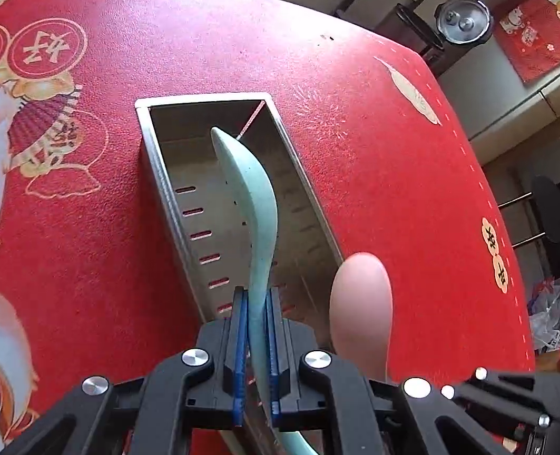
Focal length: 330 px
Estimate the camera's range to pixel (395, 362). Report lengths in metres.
0.245
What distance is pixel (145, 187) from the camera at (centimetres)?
19.4
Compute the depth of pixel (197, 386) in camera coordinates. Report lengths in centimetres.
7.2
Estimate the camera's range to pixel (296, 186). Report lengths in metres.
0.210
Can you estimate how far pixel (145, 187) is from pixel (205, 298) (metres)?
0.091
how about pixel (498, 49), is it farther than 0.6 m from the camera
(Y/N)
Y.
